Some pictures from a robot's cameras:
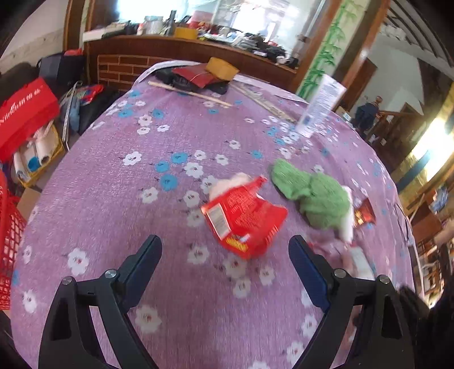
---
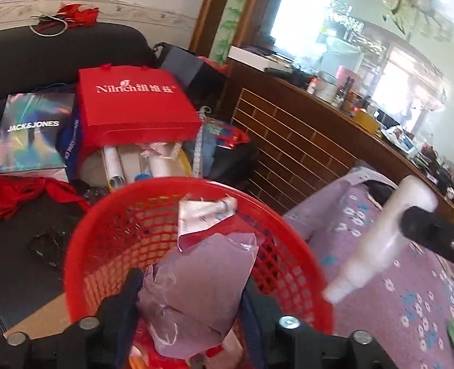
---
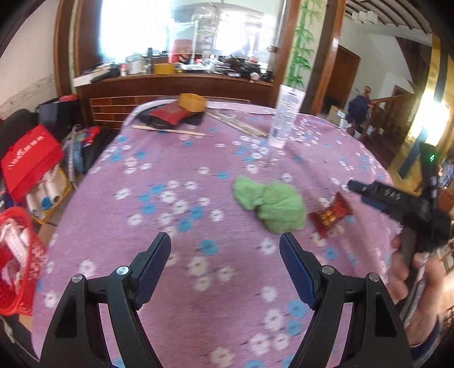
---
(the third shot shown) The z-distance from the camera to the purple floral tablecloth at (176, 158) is 33.4 cm.
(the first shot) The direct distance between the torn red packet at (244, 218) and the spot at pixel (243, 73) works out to 72.8 cm.
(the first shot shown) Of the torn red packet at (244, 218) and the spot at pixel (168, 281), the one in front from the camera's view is the spot at pixel (168, 281).
